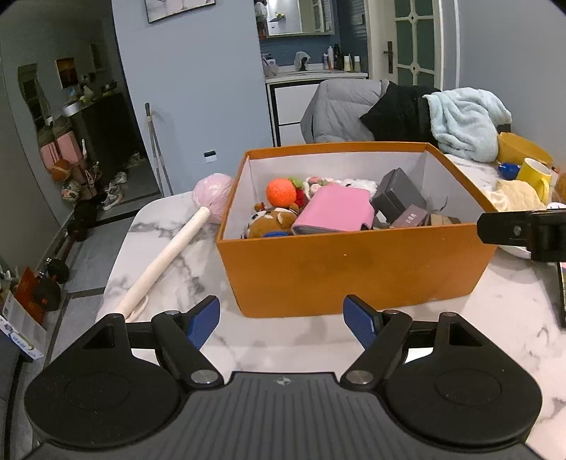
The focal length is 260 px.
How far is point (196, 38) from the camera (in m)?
1.249
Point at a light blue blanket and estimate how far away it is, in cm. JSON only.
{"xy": [463, 120], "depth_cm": 55.6}
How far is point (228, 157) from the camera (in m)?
1.840
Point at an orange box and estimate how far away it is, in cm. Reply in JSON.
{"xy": [354, 269], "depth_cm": 23.3}
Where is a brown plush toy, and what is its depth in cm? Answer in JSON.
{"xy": [271, 225], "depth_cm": 29.3}
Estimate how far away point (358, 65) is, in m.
1.690
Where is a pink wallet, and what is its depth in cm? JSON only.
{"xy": [334, 209], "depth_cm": 28.8}
